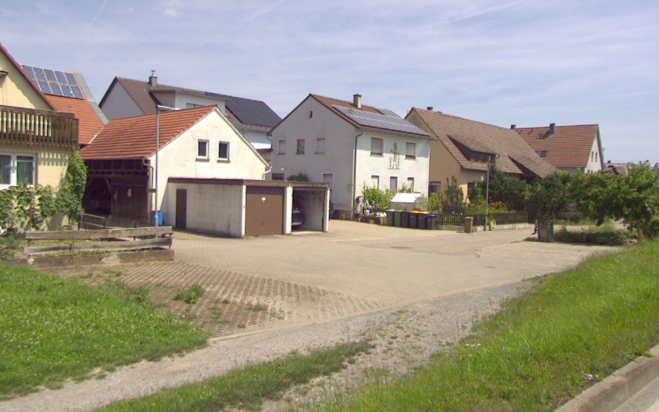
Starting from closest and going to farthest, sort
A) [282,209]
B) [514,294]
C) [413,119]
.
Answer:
[514,294] → [282,209] → [413,119]

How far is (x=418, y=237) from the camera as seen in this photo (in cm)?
2773

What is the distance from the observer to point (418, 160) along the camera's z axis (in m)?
45.3

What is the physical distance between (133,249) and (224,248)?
5097mm

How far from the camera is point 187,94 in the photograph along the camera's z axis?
4091 cm

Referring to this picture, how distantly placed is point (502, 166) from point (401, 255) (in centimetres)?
3350

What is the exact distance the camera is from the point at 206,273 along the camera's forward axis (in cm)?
1217

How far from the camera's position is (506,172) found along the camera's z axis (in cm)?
4883

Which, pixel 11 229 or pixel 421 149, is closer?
pixel 11 229

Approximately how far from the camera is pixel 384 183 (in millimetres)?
41728

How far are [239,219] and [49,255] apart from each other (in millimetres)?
10991

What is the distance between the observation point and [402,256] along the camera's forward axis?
702 inches

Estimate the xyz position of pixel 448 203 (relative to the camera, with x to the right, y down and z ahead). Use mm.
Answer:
(11115, -298, 52099)

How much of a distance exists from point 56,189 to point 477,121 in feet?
175

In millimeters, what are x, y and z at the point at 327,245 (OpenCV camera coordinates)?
(-129, 1497, 20872)

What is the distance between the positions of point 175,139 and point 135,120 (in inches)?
316

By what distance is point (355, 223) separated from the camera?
118ft

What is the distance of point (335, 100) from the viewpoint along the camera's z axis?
42772 millimetres

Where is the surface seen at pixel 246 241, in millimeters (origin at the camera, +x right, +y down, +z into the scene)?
(-3429, 1424, 21578)

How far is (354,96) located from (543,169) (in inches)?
1155

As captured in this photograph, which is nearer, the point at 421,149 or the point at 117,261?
the point at 117,261

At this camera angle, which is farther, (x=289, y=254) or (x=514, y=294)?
(x=289, y=254)

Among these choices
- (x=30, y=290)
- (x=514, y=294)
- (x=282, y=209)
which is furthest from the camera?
(x=282, y=209)
